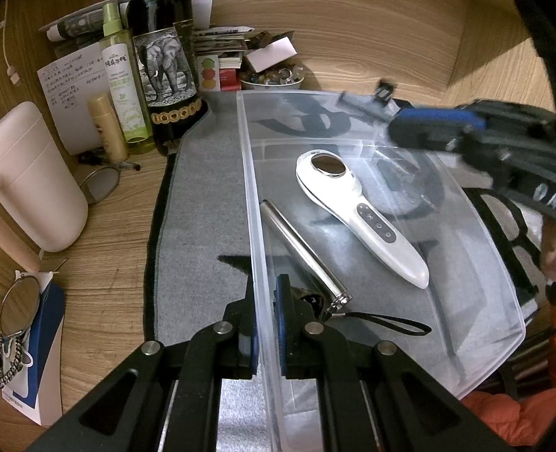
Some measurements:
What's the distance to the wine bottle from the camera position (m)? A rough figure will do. 0.17m
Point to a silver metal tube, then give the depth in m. x=300, y=255, 0.17m
